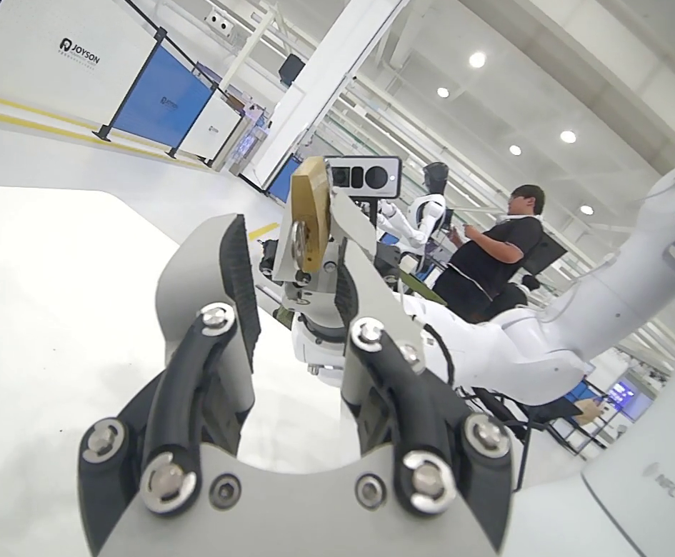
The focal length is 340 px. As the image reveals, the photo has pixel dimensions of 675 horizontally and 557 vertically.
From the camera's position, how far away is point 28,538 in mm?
181

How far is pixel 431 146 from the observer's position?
647.5 cm

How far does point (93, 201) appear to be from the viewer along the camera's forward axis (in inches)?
21.70

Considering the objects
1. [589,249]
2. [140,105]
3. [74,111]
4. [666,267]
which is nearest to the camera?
[666,267]

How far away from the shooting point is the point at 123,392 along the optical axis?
1.030 feet

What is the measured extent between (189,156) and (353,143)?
10.396 feet

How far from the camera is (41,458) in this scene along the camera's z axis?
22.2 centimetres

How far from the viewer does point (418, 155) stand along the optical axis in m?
6.534

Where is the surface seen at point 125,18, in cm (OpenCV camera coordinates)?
(-165.4, -203.6, 231.8)

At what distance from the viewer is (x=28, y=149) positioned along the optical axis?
1745mm

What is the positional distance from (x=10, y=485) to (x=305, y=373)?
447mm

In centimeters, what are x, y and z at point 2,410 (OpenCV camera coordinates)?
(-24.2, 9.8, 22.3)

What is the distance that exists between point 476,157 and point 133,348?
7244mm

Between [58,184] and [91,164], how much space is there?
23.91 inches

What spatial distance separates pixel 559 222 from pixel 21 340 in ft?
25.473

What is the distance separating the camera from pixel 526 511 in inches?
10.84

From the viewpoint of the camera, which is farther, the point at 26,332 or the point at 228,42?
the point at 228,42

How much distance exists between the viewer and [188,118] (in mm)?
4053

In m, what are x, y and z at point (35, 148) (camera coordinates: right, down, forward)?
(-1.840, -0.783, 1.824)

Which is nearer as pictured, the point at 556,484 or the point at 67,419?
the point at 67,419

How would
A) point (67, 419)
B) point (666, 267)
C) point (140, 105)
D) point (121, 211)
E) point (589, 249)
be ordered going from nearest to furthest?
point (67, 419), point (666, 267), point (121, 211), point (140, 105), point (589, 249)

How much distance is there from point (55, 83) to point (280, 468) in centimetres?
316.7

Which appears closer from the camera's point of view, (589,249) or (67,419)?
(67,419)
